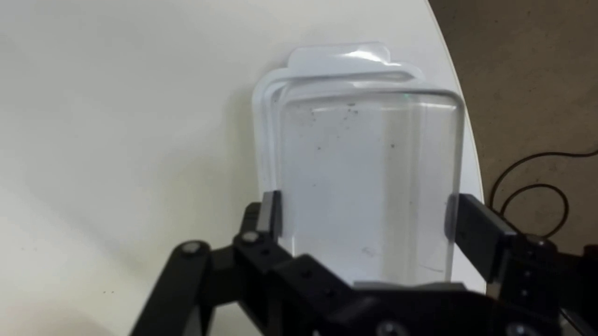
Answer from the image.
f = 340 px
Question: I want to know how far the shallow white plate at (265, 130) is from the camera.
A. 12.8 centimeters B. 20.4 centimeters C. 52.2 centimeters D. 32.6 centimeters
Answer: B

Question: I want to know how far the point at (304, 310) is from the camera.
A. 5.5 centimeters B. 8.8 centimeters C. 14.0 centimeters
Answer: B

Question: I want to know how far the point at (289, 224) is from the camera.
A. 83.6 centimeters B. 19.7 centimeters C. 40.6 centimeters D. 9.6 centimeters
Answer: B

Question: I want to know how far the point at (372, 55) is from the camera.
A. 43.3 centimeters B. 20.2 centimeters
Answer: B

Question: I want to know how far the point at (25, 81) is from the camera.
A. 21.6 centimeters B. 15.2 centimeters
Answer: A

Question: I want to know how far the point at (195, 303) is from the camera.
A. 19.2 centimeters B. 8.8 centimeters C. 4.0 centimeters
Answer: B

